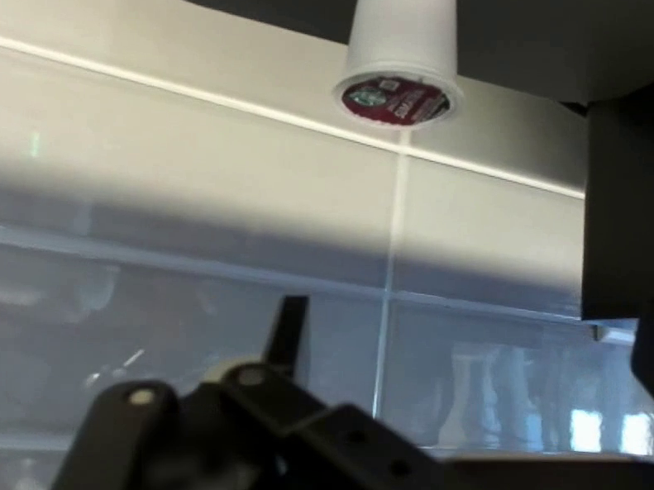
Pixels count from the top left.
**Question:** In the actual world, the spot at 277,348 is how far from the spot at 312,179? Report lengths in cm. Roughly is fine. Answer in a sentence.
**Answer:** The 3D distance between the spot at 277,348 and the spot at 312,179 comes to 29 cm.

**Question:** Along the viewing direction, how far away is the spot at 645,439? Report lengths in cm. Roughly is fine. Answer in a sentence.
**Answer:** Along the camera's viewing axis, the spot at 645,439 is 48 cm out.

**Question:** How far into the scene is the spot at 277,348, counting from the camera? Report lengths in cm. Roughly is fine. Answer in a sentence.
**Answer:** Along the camera's viewing axis, the spot at 277,348 is 13 cm out.

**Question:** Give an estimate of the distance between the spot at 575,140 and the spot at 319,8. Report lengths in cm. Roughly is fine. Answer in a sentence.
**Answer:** Taking depth into account, the spot at 575,140 and the spot at 319,8 are 32 cm apart.

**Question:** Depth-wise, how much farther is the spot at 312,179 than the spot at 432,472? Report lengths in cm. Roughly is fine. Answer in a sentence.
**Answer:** Along the optical axis, the spot at 312,179 lies beyond the spot at 432,472 by 33 cm.

